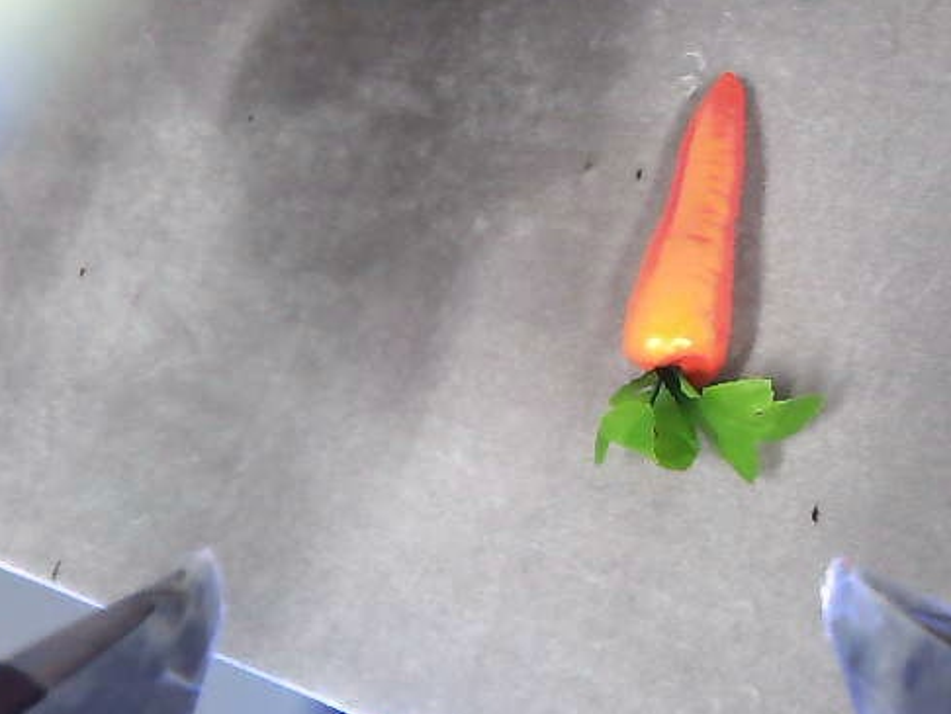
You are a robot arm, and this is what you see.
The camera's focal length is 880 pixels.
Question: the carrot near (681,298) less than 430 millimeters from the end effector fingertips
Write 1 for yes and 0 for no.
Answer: 1

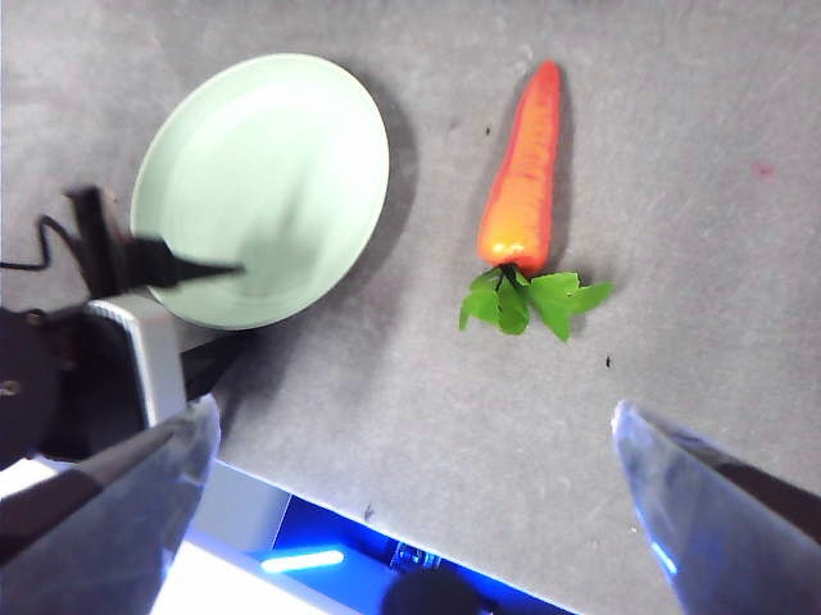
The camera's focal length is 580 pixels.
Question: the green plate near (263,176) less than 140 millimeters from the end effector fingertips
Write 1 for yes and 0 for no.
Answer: 0

